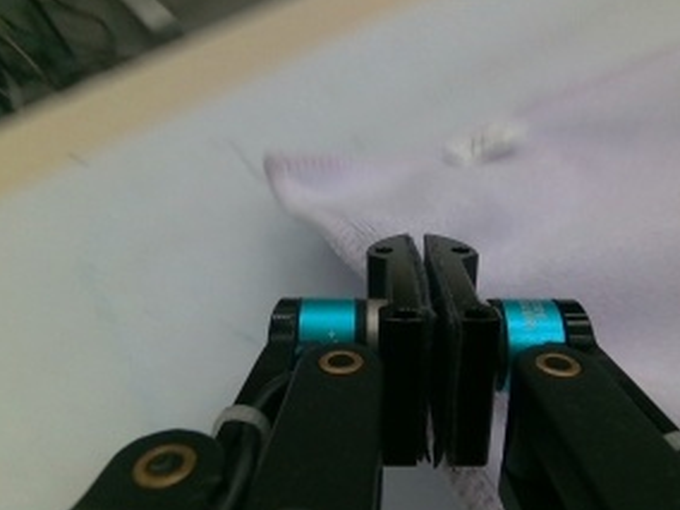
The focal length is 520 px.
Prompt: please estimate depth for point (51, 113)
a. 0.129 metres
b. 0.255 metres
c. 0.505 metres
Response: b.

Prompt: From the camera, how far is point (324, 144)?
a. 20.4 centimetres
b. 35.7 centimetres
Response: a.

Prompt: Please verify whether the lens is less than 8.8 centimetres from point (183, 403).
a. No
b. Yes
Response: a.

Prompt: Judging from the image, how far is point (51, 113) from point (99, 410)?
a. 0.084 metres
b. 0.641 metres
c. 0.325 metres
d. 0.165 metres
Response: d.

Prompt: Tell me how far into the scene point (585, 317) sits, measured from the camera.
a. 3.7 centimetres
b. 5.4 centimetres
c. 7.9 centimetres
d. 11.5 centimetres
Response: c.

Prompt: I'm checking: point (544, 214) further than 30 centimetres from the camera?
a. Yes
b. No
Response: b.

